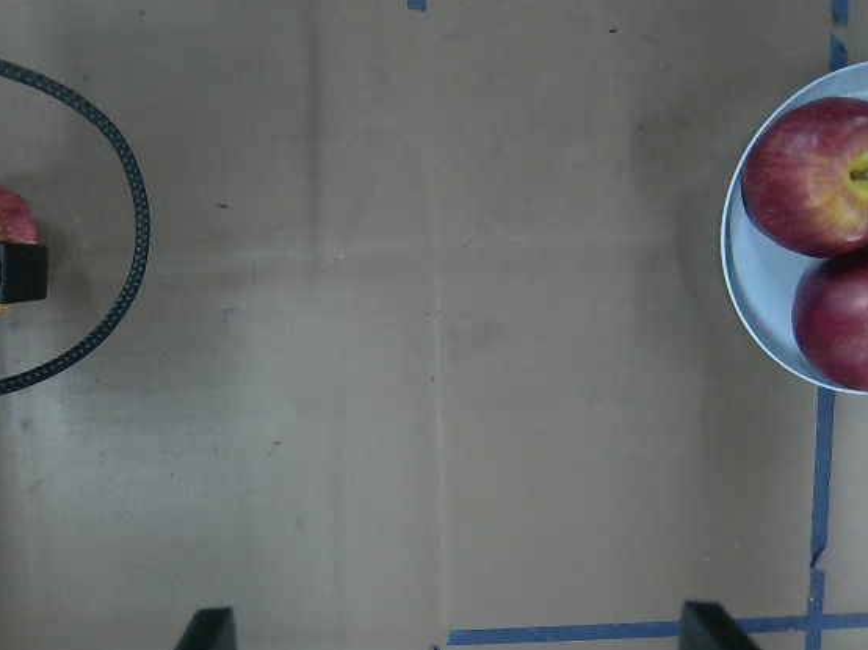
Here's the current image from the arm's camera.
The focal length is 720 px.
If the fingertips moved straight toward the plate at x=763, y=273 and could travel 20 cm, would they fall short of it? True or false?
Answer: True.
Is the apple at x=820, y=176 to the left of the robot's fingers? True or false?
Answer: False.
